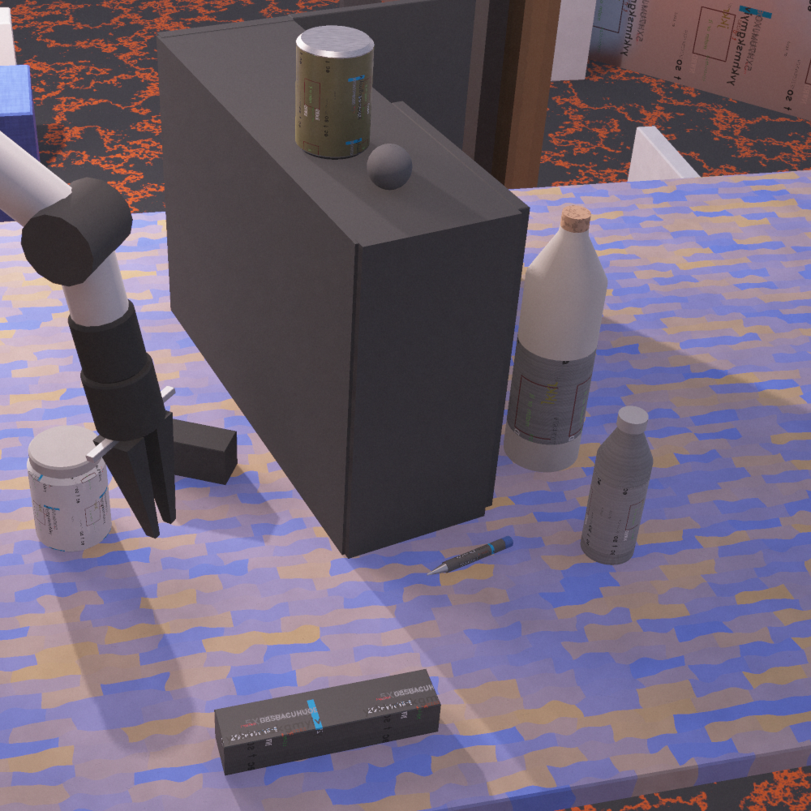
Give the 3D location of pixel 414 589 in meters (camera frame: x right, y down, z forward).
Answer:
(0.010, 0.187, 1.373)

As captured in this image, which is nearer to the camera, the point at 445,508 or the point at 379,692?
the point at 379,692

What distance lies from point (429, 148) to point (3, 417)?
1.964 feet

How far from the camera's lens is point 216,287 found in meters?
1.57

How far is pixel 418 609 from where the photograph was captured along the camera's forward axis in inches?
53.16

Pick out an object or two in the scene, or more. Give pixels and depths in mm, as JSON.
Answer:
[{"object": "jar", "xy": [68, 489], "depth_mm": 1331}, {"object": "box", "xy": [326, 721], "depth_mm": 1180}]

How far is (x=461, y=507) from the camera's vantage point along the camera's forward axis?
144.5 centimetres

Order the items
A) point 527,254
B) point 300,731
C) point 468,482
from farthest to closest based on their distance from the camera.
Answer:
point 527,254, point 468,482, point 300,731

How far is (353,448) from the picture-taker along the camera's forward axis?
1316 millimetres

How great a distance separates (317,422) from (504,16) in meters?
1.41

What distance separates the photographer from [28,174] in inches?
38.59

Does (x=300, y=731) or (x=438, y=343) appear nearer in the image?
(x=300, y=731)

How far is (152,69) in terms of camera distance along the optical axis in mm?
4500

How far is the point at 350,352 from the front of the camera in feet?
4.12

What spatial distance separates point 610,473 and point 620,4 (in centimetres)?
363.2

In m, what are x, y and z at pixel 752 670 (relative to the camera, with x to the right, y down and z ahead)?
(0.338, 0.258, 1.311)

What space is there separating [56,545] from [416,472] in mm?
375

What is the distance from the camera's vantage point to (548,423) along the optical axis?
4.912 ft
